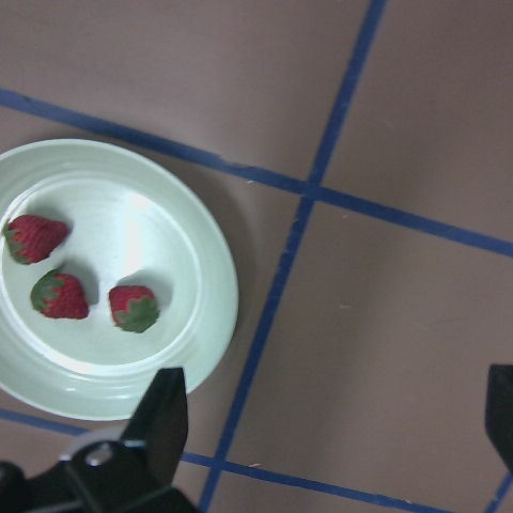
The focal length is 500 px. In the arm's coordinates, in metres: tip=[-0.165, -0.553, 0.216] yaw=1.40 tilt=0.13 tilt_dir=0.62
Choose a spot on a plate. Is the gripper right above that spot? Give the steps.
Plate: pixel (142, 230)
Where the gripper would land: (295, 229)
Offset right in the image ≈ -0.102 m
Offset up in the image ≈ 0.003 m
Image right, in the arm's axes = (cos(yaw), sin(yaw)) = (cos(1.40), sin(1.40)) = (0.170, 0.985)
Image up, in the arm's axes = (-sin(yaw), cos(yaw)) = (-0.985, 0.170)
Move = offset right × image right + offset up × image up = -0.102 × (0.170, 0.985) + 0.003 × (-0.985, 0.170) = (-0.020, -0.100) m
Goal = tip + move = (-0.165, -0.553) + (-0.020, -0.100) = (-0.185, -0.653) m
Distance to move = √((-0.020)² + (-0.100)²) = 0.102 m
Lined up (within 0.02 m)? 0.102 ≥ 0.02, so no
